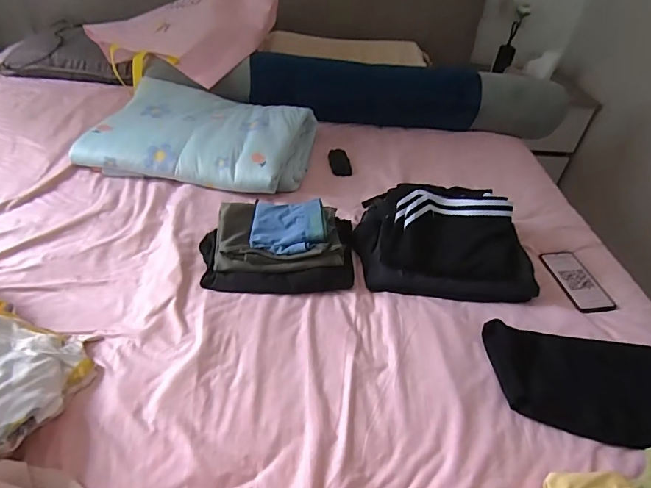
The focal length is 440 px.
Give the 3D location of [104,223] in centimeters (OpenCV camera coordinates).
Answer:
(-44.8, -4.1, 88.0)

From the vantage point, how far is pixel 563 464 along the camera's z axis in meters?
0.60

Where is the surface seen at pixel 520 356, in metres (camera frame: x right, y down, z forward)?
(0.302, 0.175, 0.675)

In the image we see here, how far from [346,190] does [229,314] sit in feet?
1.61

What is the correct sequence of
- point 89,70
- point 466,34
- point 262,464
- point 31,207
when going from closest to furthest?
point 262,464 → point 31,207 → point 89,70 → point 466,34

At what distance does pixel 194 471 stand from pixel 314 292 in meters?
0.35

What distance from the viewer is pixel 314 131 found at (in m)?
1.24

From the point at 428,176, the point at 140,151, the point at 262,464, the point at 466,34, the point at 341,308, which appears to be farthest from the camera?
the point at 466,34

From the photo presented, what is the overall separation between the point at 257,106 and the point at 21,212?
61.2cm

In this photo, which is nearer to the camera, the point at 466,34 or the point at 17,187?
the point at 17,187

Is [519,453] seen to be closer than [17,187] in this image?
Yes

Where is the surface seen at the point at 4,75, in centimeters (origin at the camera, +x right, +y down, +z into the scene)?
(-104.2, -54.8, 141.0)

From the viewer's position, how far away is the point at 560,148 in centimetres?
196.7

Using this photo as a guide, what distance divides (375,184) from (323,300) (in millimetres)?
434

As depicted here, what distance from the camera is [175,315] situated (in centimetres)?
70.8

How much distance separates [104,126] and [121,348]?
25.87 inches

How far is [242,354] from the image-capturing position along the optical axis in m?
0.67

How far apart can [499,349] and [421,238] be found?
241 millimetres

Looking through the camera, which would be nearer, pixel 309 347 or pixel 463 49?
pixel 309 347

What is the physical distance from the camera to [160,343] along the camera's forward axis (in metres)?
0.67

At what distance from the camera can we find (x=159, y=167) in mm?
1000

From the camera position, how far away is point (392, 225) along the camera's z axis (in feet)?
2.84

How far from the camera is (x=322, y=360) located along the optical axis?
0.68 m
